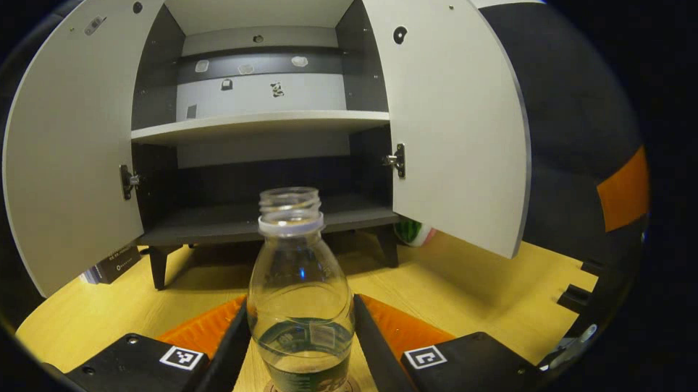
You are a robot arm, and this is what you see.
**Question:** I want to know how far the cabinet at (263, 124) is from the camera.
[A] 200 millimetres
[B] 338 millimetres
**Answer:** B

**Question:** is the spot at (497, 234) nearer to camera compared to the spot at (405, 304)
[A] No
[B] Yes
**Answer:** B

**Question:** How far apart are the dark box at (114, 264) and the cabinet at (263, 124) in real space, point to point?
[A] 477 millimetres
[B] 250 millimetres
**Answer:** A

